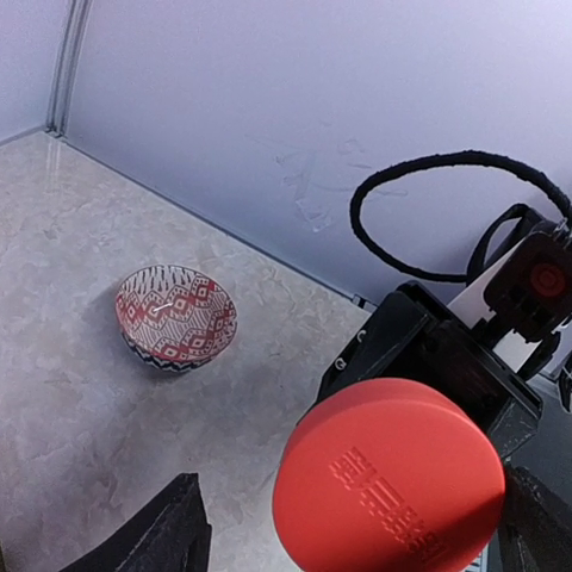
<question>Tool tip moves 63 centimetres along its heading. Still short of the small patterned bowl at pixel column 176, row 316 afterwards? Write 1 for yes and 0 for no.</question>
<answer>0</answer>
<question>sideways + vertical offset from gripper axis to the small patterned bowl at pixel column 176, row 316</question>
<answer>Left: 17.4 centimetres and down: 11.9 centimetres.</answer>
